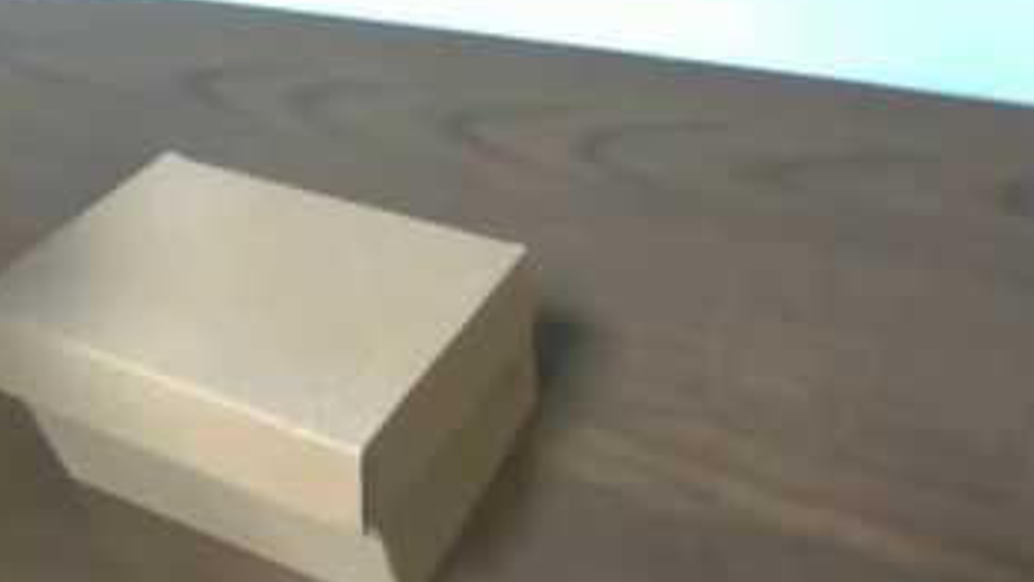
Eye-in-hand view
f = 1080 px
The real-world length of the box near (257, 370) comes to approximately 227 millimetres.
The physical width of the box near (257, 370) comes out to 159 millimetres.
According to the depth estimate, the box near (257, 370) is 402 millimetres from the camera.
